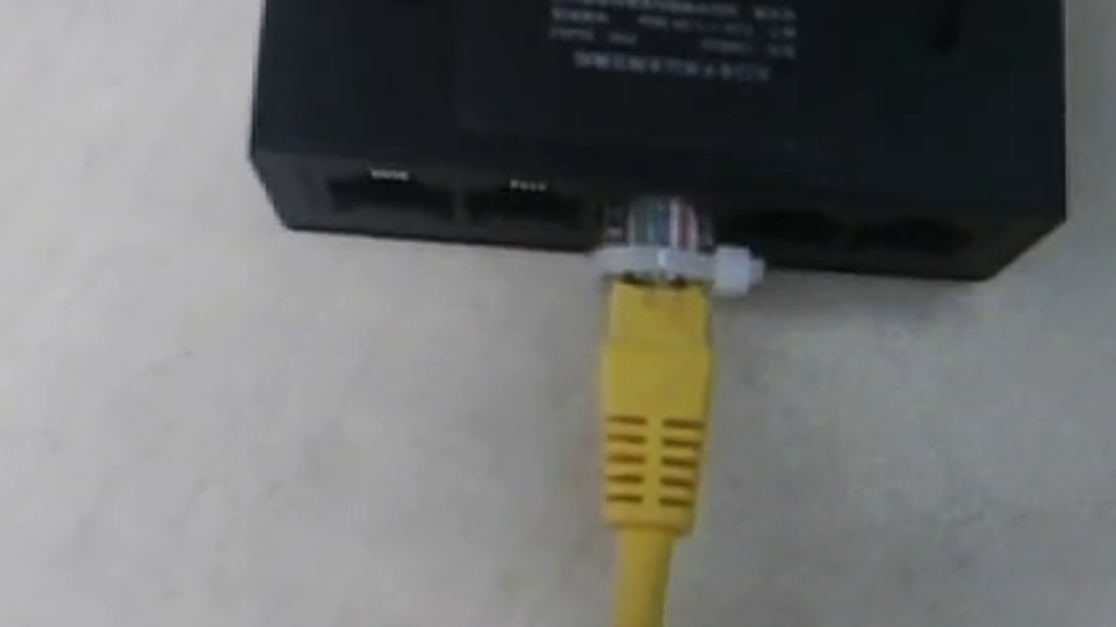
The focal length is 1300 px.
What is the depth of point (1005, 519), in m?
0.153
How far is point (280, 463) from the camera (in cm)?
14.7
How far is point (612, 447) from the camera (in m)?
0.118
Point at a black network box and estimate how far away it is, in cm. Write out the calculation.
Location: (790, 22)
Edges: (264, 47), (1061, 47)
Span in pixels = 1061 - 264 = 797 px
True span ≈ 8.0 cm
Distance from the camera = focal length * true span / span in pixels = 1300 * 8.0 / 797 = 13.0 cm
